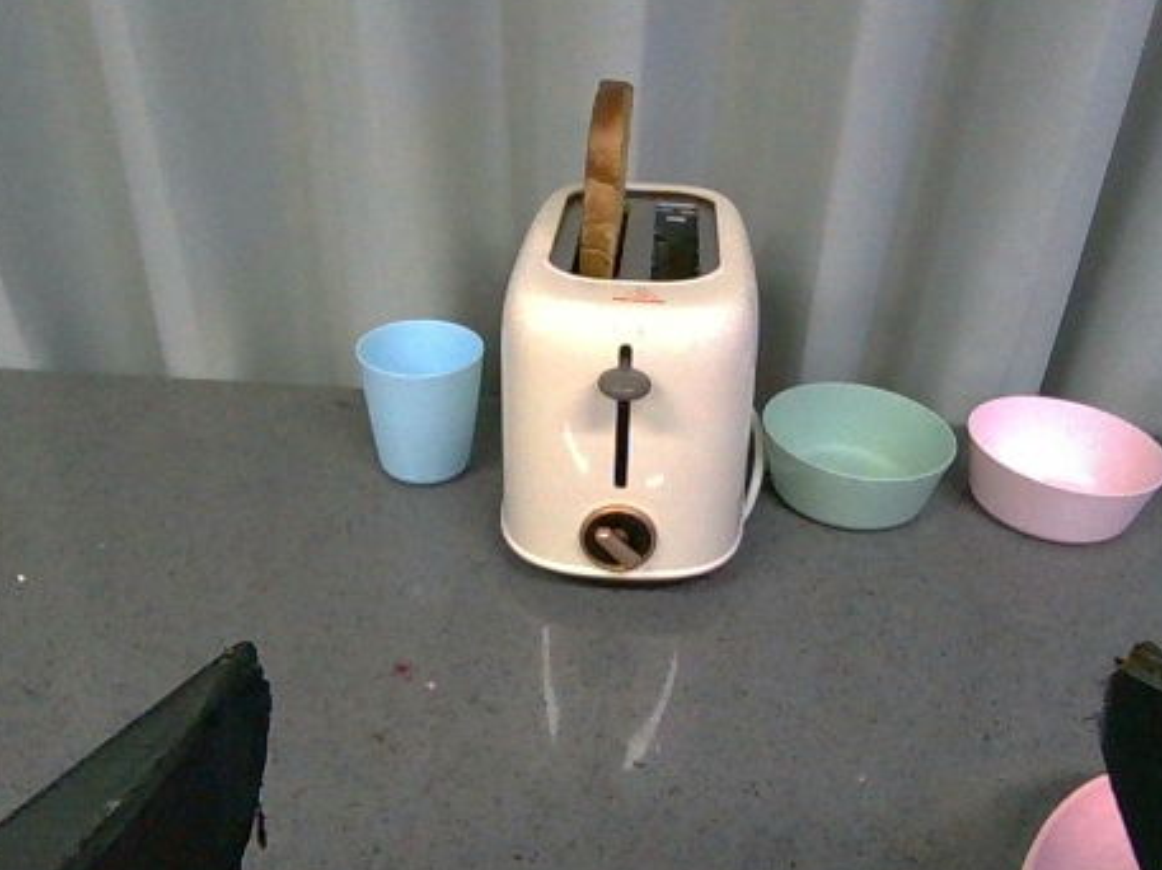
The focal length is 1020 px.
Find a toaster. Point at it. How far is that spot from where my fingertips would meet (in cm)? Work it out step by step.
Where the fingertips would meet: at (680, 682), depth ≈ 10.2 cm
Toaster: at (629, 370), depth ≈ 46.8 cm
Ahead = object depth − fingertip depth = 46.8 − 10.2 = 36.6 cm
Right of the fingertips ≈ 0.9 cm
Down from the fingertips ≈ -6.6 cm
Total distance = √(ahead² + right² + down²) = √(36.6² + 0.9² + (-6.6)²) = 37.2 cm
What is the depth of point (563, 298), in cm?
48.0
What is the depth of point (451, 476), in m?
0.647
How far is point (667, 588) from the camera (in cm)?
56.3
